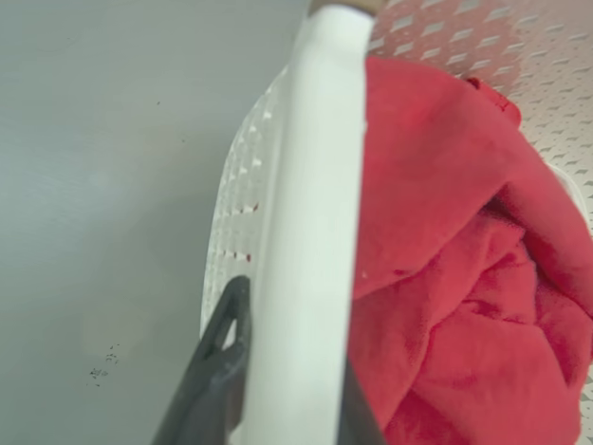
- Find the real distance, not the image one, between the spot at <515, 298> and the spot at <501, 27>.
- 0.101m
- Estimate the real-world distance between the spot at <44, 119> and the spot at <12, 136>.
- 0.026m
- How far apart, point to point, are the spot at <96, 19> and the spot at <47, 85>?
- 0.065m
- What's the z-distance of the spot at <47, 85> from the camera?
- 0.354m
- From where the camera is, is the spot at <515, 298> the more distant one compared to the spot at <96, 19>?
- no
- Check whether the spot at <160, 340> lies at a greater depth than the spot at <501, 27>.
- yes
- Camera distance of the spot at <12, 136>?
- 0.341m
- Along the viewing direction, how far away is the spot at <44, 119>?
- 0.351m
